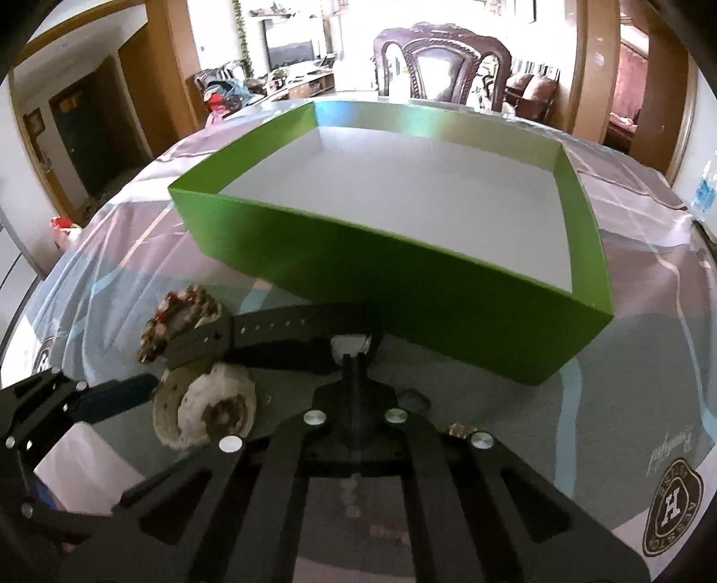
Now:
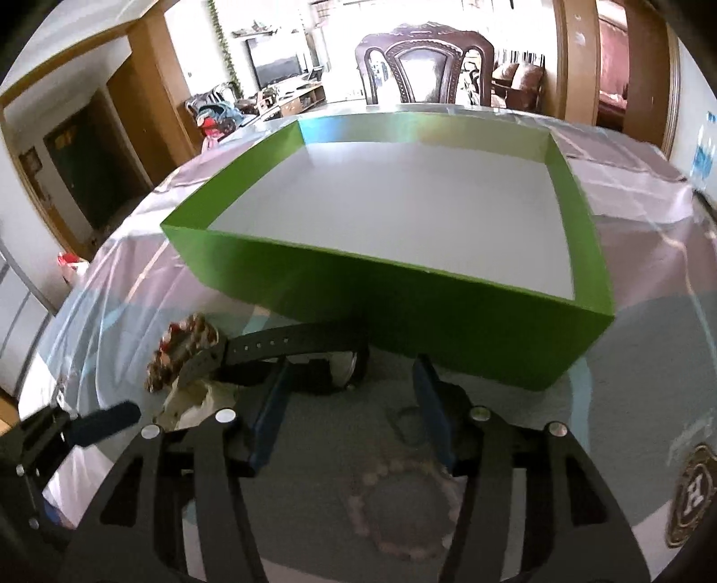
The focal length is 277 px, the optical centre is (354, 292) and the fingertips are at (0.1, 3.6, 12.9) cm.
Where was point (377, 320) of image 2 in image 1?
[385, 301]
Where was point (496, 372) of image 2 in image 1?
[494, 364]
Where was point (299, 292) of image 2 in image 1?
[305, 267]
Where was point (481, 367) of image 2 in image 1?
[480, 357]
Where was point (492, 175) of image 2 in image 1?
[499, 177]
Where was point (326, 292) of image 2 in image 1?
[336, 268]
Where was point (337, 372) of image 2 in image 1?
[343, 350]
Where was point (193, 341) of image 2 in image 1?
[194, 314]
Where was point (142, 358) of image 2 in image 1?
[133, 325]
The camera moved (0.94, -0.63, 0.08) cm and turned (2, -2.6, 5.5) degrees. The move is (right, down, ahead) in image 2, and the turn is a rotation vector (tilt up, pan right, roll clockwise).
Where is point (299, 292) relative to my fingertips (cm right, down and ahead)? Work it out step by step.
Same point in image 1: (305, 267)
Lens distortion: small
Corrected for the turn = (305, 267) rotated by (-2, 2.6, -5.5) degrees = (316, 281)
Disparity in x = 316 - 299 = 17 px
Pixels from centre = 316 - 354 = -38 px
Depth = (focal length × move right - pixels from centre × move ahead) / disparity = (277 × 0.94 - (-38) × 0.08) / 17 = (260.38 - (-3.04)) / 17 = 263.42 / 17 = 15.5 cm
Right of the camera = (x - centre x) × depth / focal length = (299 - 354) × 15.5 / 277 = -3.1 cm
Down from the camera = (y - centre y) × depth / focal length = (292 - 292) × 15.5 / 277 = 0.0 cm
Offset = (right, down, depth) - fingertips = (-3.1, 0.0, 15.5) - (0.1, 3.6, 12.9) = (-3.2, -3.6, 2.6) cm
If I closed now, would that point be between the fingertips? no
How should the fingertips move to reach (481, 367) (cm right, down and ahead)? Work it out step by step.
Same point in image 1: (480, 357)
Lens distortion: large, but it has little effect on this depth
Corrected for the turn = (480, 357) rotated by (-2, 2.6, -5.5) degrees = (503, 355)
Disparity in x = 503 - 481 = 22 px
Pixels from centre = 503 - 354 = 149 px
Depth = (focal length × move right - pixels from centre × move ahead) / disparity = (277 × 0.94 - 149 × 0.08) / 22 = (260.38 - 11.92) / 22 = 248.46 / 22 = 11.3 cm
Right of the camera ≈ 5.8 cm
Down from the camera ≈ 3.4 cm
Offset = (right, down, depth) - fingertips = (5.8, 3.4, 11.3) - (0.1, 3.6, 12.9) = (5.7, -0.2, -1.6) cm
If I closed now, would that point be between the fingertips? no
